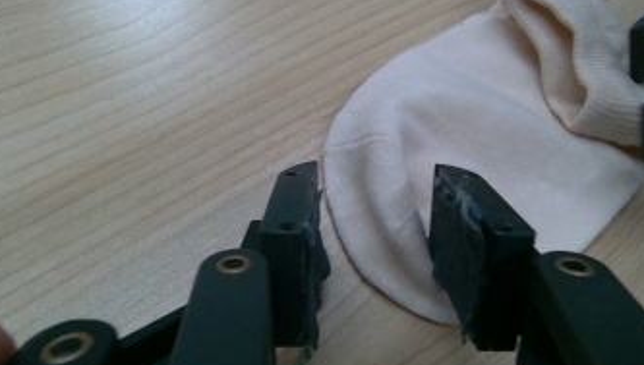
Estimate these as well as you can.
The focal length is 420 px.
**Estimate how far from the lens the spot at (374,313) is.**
That's 10.1 cm.

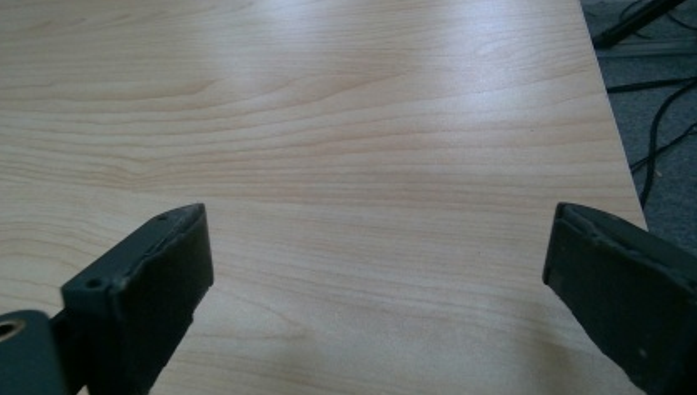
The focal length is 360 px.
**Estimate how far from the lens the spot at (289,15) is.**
That's 25.0 cm.

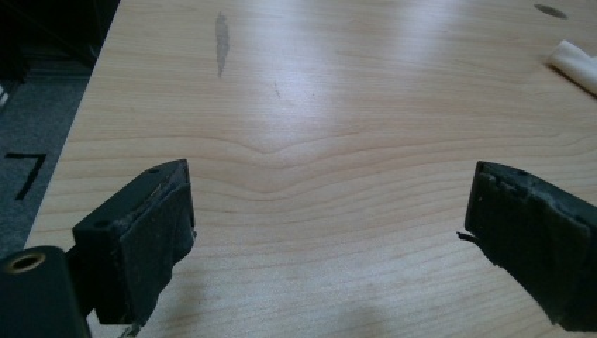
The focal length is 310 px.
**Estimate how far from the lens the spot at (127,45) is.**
That's 19.3 cm.

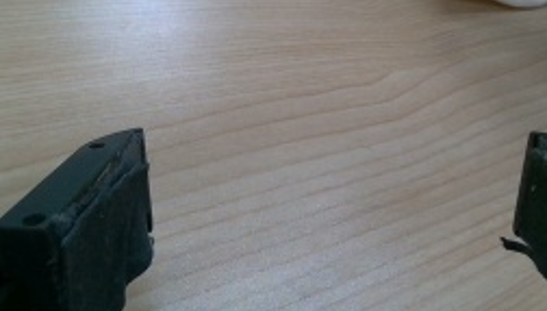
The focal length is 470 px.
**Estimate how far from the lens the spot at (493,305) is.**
That's 12.9 cm.

